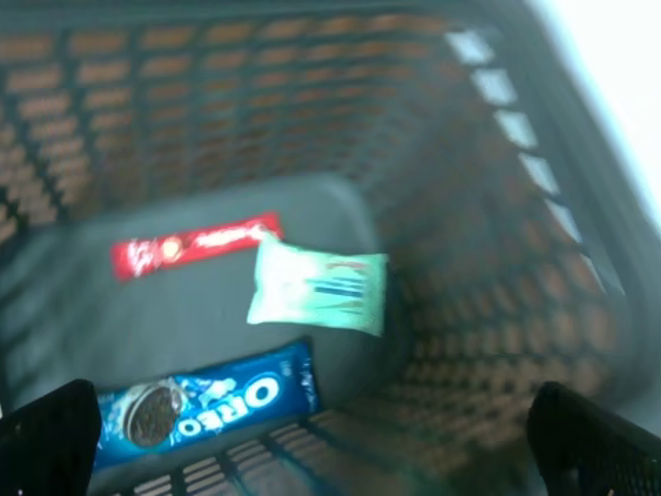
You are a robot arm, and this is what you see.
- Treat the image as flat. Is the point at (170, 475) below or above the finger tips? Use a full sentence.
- In the image, the point at (170, 475) is below the finger tips.
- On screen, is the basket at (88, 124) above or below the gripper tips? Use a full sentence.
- In the picture, the basket at (88, 124) is above the gripper tips.
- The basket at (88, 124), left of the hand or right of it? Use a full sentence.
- Relative to the gripper, the basket at (88, 124) is on the left.
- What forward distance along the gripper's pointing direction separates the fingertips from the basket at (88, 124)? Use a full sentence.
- The approach depth from the fingertips to the basket at (88, 124) is about 0.214 meters.
